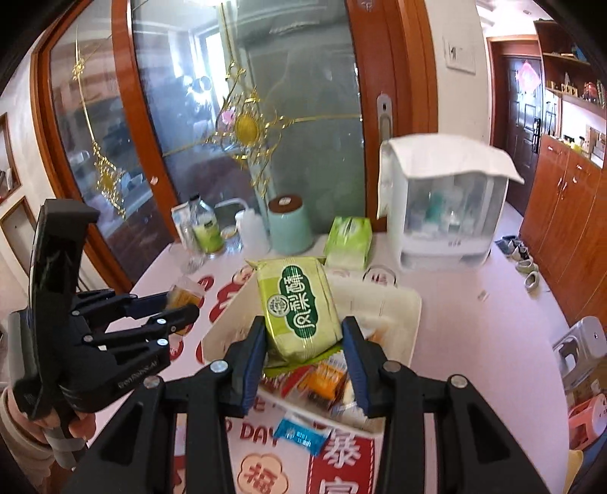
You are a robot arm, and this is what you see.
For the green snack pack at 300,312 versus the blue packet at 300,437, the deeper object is the blue packet.
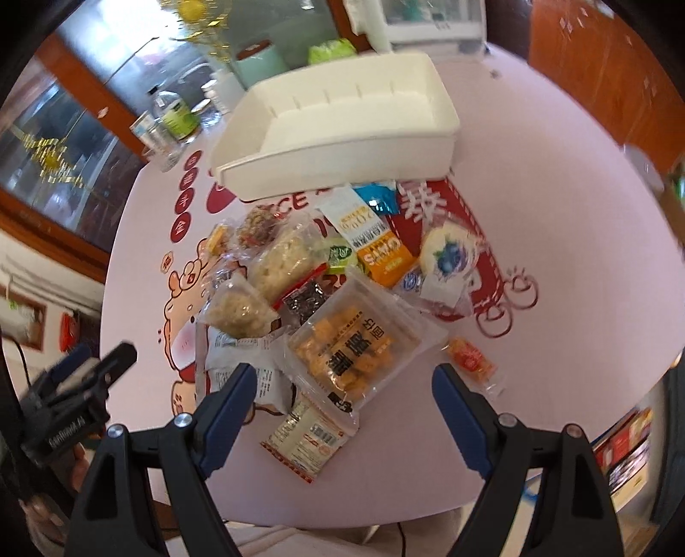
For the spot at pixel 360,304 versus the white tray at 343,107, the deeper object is the white tray at 343,107.
